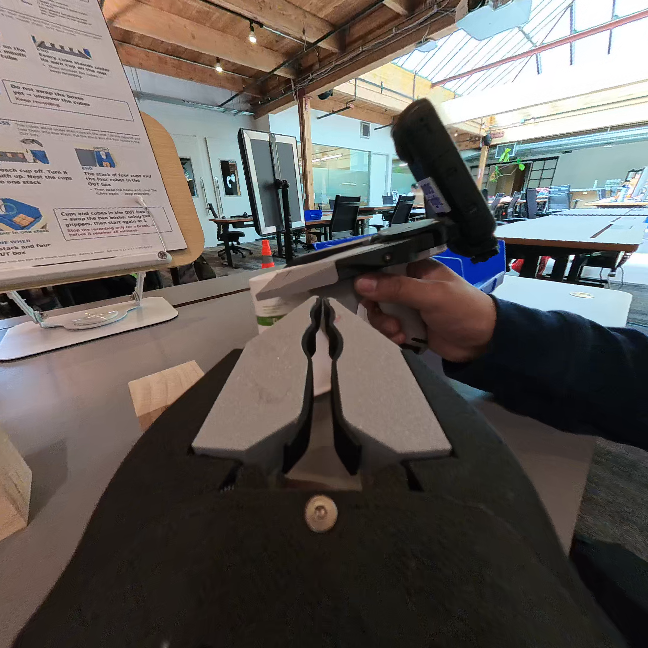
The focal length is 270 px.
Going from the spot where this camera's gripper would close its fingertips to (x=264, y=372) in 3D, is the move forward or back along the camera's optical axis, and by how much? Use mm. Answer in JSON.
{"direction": "back", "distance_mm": 66}

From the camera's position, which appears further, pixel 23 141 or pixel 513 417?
pixel 23 141

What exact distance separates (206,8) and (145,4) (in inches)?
30.31

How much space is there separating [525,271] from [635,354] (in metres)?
1.641

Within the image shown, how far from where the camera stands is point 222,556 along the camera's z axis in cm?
4.5

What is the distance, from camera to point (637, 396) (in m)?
0.198

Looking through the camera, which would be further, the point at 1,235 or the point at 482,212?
the point at 1,235

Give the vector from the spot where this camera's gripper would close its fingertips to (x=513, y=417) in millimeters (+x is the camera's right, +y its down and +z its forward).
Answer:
(165, 96, 84)

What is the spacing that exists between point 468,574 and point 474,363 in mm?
220

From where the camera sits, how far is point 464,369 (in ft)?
0.800

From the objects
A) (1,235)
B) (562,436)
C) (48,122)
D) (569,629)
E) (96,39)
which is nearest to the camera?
(569,629)

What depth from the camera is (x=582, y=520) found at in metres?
0.845

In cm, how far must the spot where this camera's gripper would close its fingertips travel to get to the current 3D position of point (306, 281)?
4.9

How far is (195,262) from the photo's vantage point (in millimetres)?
2259

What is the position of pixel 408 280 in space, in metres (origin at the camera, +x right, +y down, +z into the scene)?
(0.063, -0.032, 0.203)

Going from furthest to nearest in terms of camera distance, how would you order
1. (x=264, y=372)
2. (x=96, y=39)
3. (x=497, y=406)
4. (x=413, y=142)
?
1. (x=96, y=39)
2. (x=497, y=406)
3. (x=413, y=142)
4. (x=264, y=372)

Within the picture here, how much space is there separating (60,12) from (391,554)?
675mm

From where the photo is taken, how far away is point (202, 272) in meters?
2.257

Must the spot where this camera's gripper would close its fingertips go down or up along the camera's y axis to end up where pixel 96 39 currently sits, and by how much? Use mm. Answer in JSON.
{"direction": "up", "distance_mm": 392}

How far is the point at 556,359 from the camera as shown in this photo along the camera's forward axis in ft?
0.705

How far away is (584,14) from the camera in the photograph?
3.838m

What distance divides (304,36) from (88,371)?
5.666 metres

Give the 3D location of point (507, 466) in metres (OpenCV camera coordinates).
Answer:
(0.041, 0.032, 0.061)

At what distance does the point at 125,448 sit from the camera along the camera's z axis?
0.715 ft

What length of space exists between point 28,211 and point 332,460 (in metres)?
0.449

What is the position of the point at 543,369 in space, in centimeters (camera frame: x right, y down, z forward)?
(17.5, 3.6, 21.7)

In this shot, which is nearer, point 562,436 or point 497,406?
point 562,436
